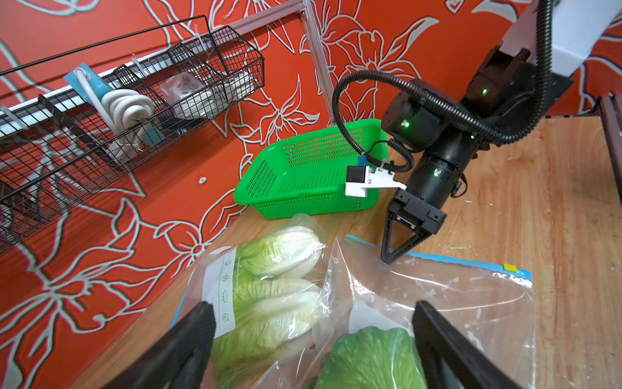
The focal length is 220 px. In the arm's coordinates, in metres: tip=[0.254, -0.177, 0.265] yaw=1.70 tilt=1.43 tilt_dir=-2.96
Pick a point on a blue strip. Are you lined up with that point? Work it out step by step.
Blue strip: pixel (489, 266)
Going straight down, the gripper lands: below the picture
Offset right in the picture ~ 0.174 m
Offset up in the picture ~ 0.147 m
Picture right, in the arm's axes = (cos(yaw), sin(yaw)) = (cos(1.70), sin(1.70)) = (-0.129, 0.992)
Picture up, in the arm's axes = (-sin(yaw), cos(yaw)) = (-0.992, -0.129)
Move = offset right * picture right + offset up * picture up = 0.174 * (-0.129, 0.992) + 0.147 * (-0.992, -0.129) = (-0.168, 0.154) m
Goal = tip + move = (0.254, -0.177) + (-0.168, 0.154) = (0.086, -0.023) m
Distance to move = sqrt((-0.168)**2 + 0.154**2) = 0.228 m
Lined up (within 0.02 m)? 0.228 >= 0.02, so no
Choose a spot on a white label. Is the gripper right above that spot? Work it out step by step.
White label: pixel (219, 272)
Going straight down, the gripper lands: below the picture
Offset right in the picture ~ -0.216 m
Offset up in the picture ~ 0.160 m
Picture right, in the arm's axes = (cos(yaw), sin(yaw)) = (cos(1.70), sin(1.70)) = (-0.129, 0.992)
Picture up, in the arm's axes = (-sin(yaw), cos(yaw)) = (-0.992, -0.129)
Move = offset right * picture right + offset up * picture up = -0.216 * (-0.129, 0.992) + 0.160 * (-0.992, -0.129) = (-0.131, -0.235) m
Goal = tip + move = (0.254, -0.177) + (-0.131, -0.235) = (0.123, -0.412) m
Distance to move = sqrt((-0.131)**2 + (-0.235)**2) = 0.269 m
Lined up (within 0.02 m)? 0.269 >= 0.02, so no
